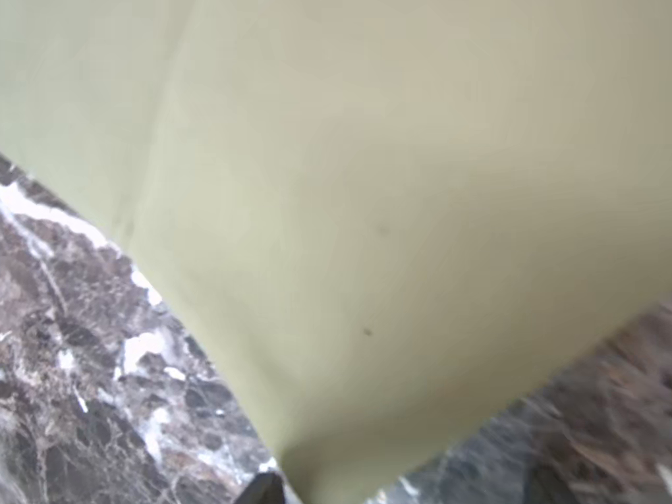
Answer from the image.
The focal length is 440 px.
| camera range to the point at (75, 481) | 18.2 cm |
| the point at (496, 438) or the point at (59, 329) farther away | the point at (59, 329) |
| depth to the point at (255, 214) | 10.6 cm |
| further back: the point at (99, 319) or the point at (228, 58) | the point at (99, 319) |
| the point at (153, 378) z distance from camera | 14.9 cm |
